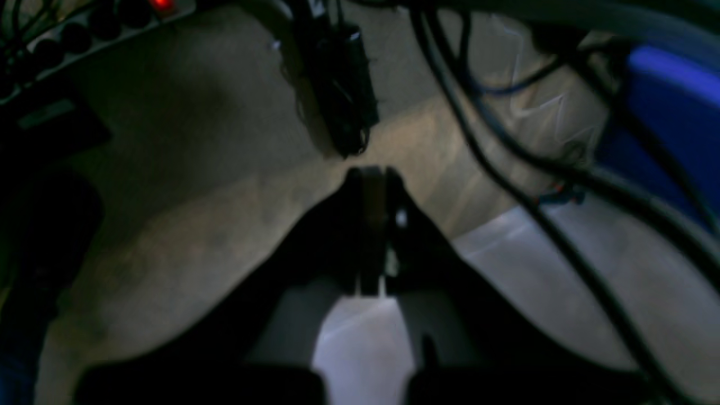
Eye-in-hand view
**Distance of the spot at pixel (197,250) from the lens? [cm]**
75.3 cm

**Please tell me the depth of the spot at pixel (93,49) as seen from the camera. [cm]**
39.9 cm

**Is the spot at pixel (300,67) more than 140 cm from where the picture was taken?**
no

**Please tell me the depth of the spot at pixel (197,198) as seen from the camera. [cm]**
68.3 cm

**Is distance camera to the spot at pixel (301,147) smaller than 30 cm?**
no

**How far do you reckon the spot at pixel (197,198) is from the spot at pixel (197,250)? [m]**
0.150 m

